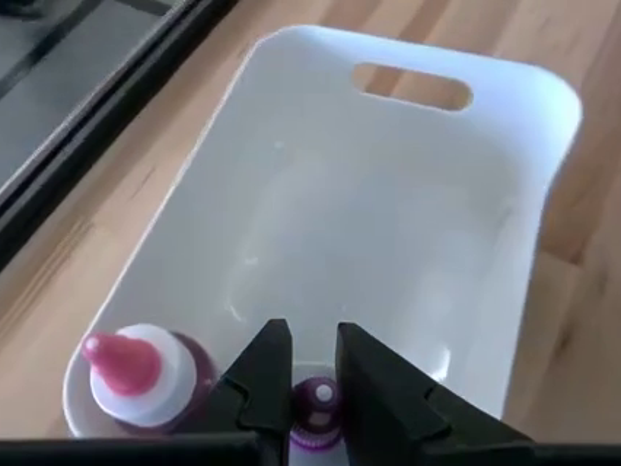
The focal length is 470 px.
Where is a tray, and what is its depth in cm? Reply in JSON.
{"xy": [397, 219], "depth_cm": 25.0}
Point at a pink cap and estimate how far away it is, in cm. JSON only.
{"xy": [140, 382], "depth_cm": 12.2}
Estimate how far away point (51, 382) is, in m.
0.233
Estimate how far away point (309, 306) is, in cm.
23.5
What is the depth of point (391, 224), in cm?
24.9
